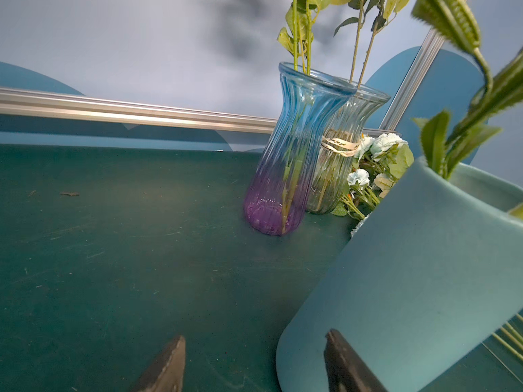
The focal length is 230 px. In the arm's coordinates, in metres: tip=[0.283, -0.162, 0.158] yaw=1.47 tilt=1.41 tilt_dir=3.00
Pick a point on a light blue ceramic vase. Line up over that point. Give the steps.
Light blue ceramic vase: pixel (428, 284)
Where the gripper would land: below the picture
Offset right in the picture ≈ 0.075 m
Offset up in the picture ≈ 0.016 m
Picture right, in the arm's axes = (cos(yaw), sin(yaw)) = (cos(1.47), sin(1.47)) = (0.101, 0.995)
Picture up, in the arm's axes = (-sin(yaw), cos(yaw)) = (-0.995, 0.101)
Move = offset right * picture right + offset up * picture up = 0.075 * (0.101, 0.995) + 0.016 * (-0.995, 0.101) = (-0.008, 0.076) m
Goal = tip + move = (0.283, -0.162) + (-0.008, 0.076) = (0.275, -0.086) m
Distance to move = sqrt((-0.008)^2 + 0.076^2) = 0.076 m
Lined up before the move (within 0.02 m)? 0.076 >= 0.02, so no
